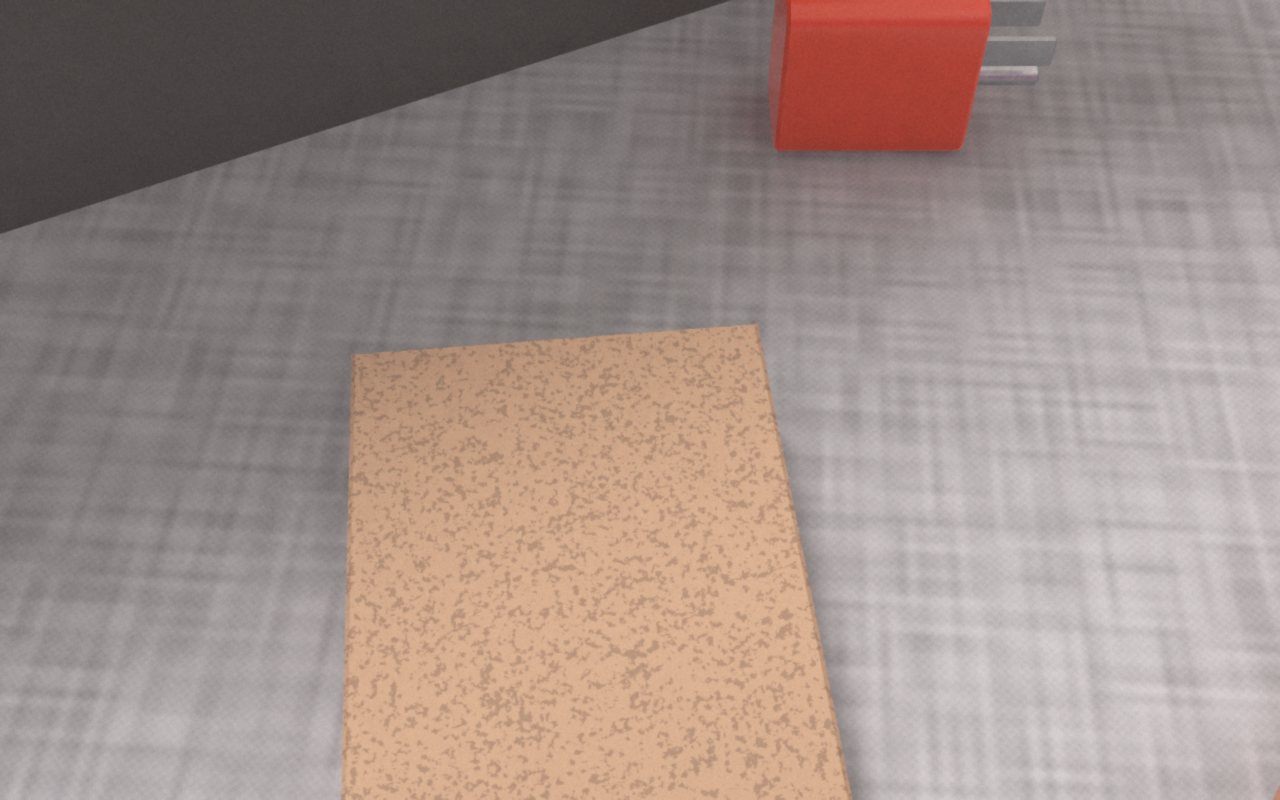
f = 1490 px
1. Quick one: the point at (x=187, y=190) or the point at (x=329, y=710), which is farther out from the camera?
point at (x=187, y=190)
2. So how far away from us is the plug at (x=893, y=70) in this picture? Report lengths in centimeters.
29.7
3. what is distance of the point at (x=537, y=336) to the camera
Report lengths in centimeters.
28.6
4. How far into the scene is the point at (x=876, y=145), counting from the camera? Report lengths in centimeters.
31.3
5. Of the point at (x=742, y=577) and the point at (x=906, y=430), which is a longer way from the camera?
point at (x=906, y=430)
6. Does the gap between the lens and the point at (x=525, y=20) exceed 50cm?
Nope
